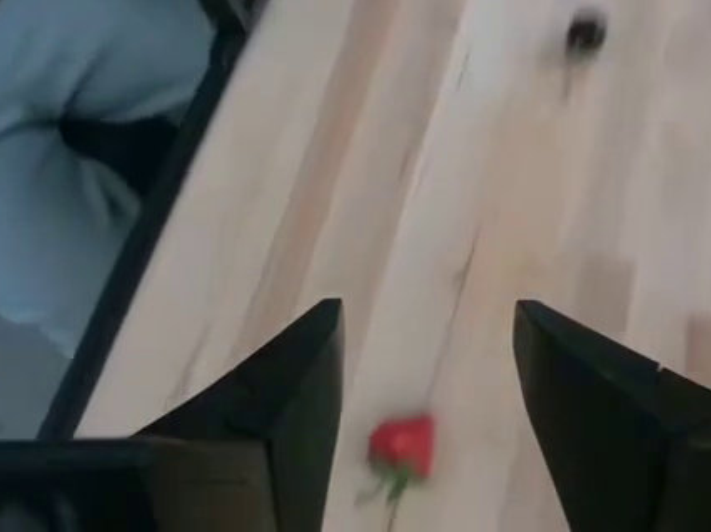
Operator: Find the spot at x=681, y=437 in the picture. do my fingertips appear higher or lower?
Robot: Higher.
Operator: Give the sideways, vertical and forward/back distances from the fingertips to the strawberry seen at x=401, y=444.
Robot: Left by 0.5 centimetres; down by 14.7 centimetres; forward by 12.8 centimetres.
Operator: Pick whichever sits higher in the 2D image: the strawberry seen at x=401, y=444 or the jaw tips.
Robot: The jaw tips.
